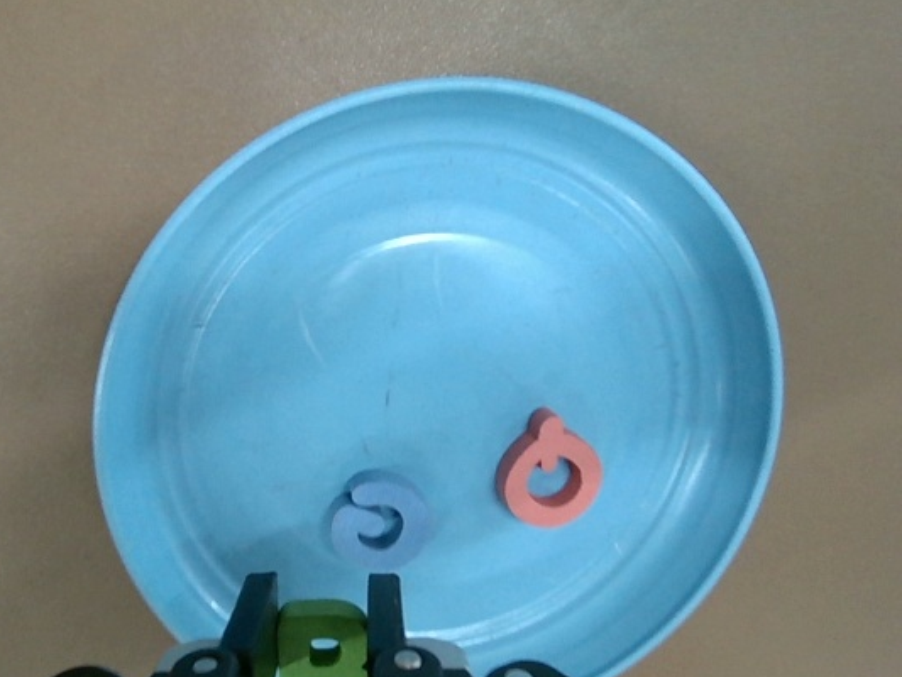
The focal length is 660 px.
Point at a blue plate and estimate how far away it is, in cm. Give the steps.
Pixel: (447, 269)
Edges: (109, 333), (781, 413)
Span in pixels = √((781 − 109)² + (413 − 333)²) = 677 px
True span ≈ 19.0 cm
Distance = focal length × true span / span in pixels = 660 × 19.0 / 677 = 18.5 cm
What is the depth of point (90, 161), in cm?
18.3
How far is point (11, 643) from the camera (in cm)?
22.1
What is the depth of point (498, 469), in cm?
21.0
